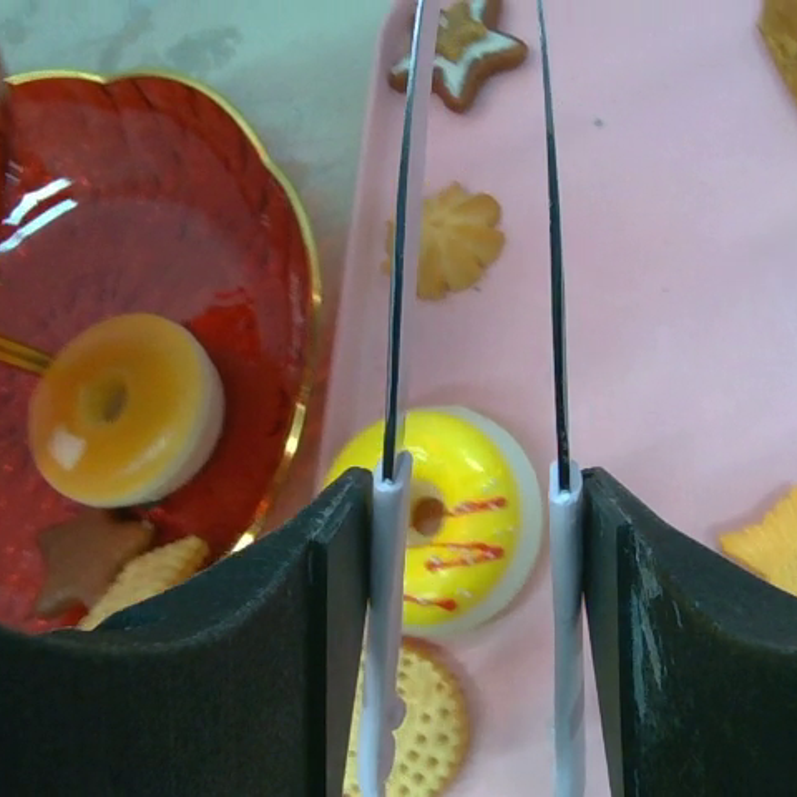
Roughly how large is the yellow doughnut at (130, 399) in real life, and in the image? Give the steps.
Actual size ≈ 6.7 cm
Opposite edges: (36, 466), (210, 361)
Size in the image = √((210 - 36)² + (466 - 361)²) = 203 px
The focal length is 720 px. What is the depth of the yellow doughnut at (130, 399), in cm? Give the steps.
Depth = focal length · actual size / size in the image = 720 · 6.7 / 203 = 23.8 cm
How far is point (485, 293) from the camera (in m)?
0.25
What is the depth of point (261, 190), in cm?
25.5
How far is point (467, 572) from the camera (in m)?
0.20
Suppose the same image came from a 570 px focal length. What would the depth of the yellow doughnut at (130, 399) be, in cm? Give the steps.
Depth = focal length · actual size / size in the image = 570 · 6.7 / 203 = 18.8 cm
